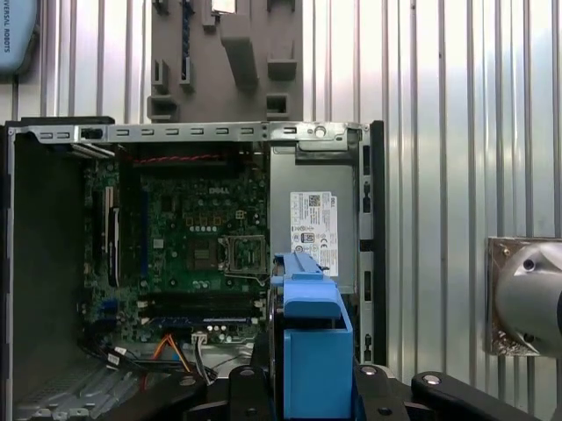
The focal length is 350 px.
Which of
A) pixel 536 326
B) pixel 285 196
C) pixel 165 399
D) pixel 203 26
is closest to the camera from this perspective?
pixel 165 399

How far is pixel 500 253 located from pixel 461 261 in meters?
0.05

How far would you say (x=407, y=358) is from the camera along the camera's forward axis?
0.48 meters

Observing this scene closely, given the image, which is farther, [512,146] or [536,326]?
[512,146]

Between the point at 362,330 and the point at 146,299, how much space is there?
0.28 metres

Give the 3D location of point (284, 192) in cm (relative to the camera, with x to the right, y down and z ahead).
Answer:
(0.5, -2.0, 32.0)

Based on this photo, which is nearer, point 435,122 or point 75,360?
point 75,360

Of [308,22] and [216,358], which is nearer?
[216,358]

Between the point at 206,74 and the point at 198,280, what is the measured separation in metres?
0.28

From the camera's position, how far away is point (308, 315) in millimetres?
111

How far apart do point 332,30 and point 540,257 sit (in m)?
0.41

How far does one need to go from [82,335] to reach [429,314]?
46.0cm

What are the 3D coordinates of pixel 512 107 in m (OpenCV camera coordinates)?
(0.328, -0.150, 0.483)

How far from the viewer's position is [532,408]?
476 mm

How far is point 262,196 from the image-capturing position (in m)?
0.46

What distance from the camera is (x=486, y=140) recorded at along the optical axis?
1.582 ft

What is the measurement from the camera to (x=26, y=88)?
0.49m

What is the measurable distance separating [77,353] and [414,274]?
45.3cm

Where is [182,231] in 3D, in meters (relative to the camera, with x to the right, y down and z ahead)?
(-0.127, 0.023, 0.460)

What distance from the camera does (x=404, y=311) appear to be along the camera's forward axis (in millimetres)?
477

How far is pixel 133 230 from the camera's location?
0.42 meters

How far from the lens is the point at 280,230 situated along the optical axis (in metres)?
0.32

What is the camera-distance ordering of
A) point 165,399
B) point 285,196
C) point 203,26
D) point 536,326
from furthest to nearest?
1. point 203,26
2. point 536,326
3. point 285,196
4. point 165,399
